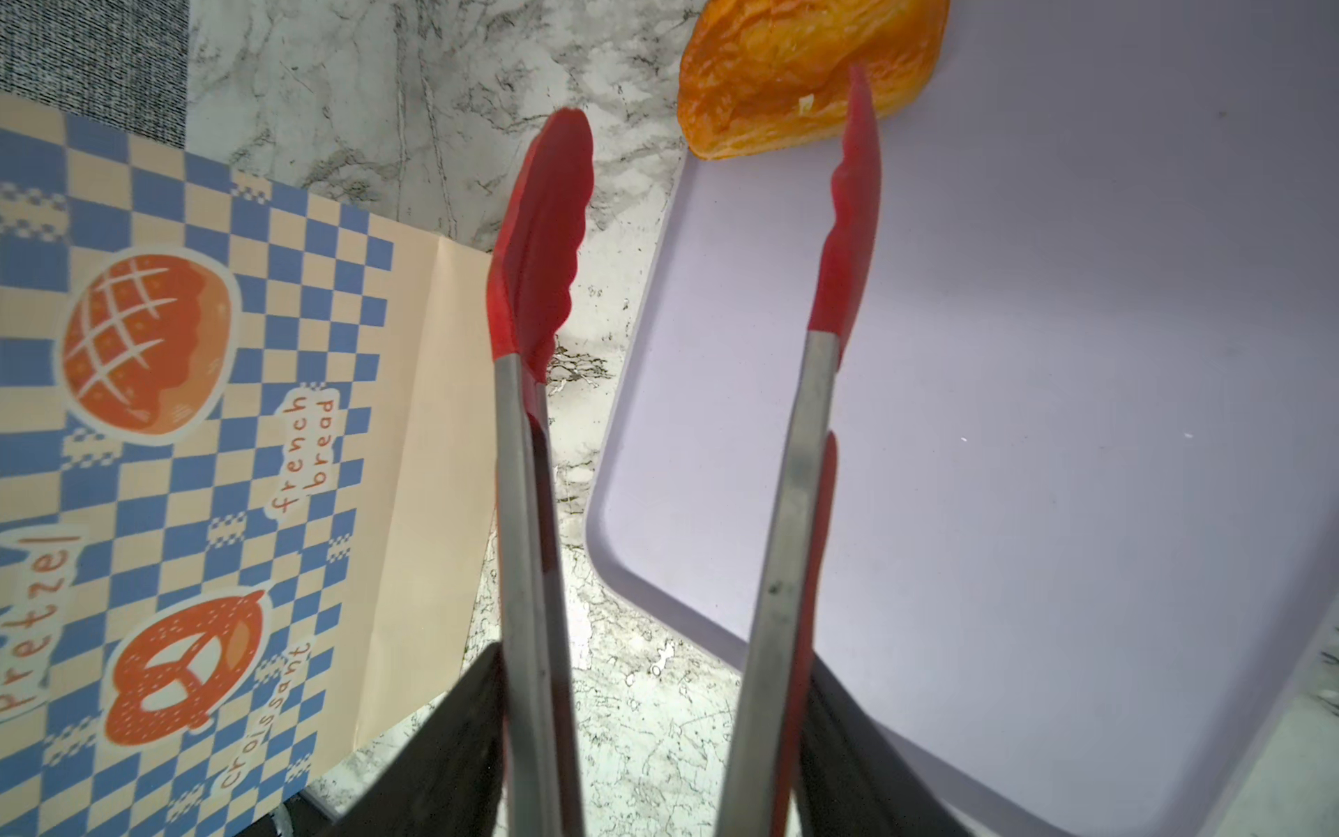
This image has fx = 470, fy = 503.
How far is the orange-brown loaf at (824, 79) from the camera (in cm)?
19.2
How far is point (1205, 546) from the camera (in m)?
0.168
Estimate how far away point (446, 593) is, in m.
0.304
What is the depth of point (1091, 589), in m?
0.182
